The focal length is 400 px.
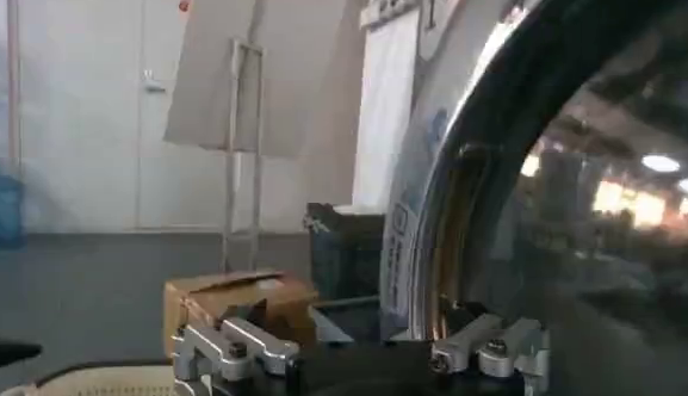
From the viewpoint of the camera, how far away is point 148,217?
9.301 feet

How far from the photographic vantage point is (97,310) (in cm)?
146.9

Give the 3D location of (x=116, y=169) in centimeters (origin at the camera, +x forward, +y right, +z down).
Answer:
(272.4, -159.2, -19.5)

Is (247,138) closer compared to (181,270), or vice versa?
(247,138)

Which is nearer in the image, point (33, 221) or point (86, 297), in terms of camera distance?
point (86, 297)

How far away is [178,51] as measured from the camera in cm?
284.0

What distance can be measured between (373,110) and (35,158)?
2241mm

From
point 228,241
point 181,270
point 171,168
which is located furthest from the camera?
point 171,168

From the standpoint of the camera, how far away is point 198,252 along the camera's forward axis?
2.469 meters

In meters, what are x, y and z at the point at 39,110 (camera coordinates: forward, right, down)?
(2.520, -1.971, -0.567)

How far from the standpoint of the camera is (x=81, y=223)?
2659mm

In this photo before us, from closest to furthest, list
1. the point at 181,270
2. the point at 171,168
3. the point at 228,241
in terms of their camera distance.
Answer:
the point at 228,241 → the point at 181,270 → the point at 171,168

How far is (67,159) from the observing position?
2.597 meters

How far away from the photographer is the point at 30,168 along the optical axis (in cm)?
251.1

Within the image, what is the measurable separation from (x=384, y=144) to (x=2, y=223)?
2256 mm

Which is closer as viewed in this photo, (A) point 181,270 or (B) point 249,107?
(B) point 249,107

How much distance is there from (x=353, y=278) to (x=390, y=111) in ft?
2.556

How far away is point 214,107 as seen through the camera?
1355 mm

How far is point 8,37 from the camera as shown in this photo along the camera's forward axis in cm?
243.3

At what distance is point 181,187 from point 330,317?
2.247m

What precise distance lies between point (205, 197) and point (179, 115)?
5.885ft

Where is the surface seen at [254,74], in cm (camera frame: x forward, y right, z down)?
(140.8, -31.8, -43.5)

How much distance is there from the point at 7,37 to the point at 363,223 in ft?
8.449
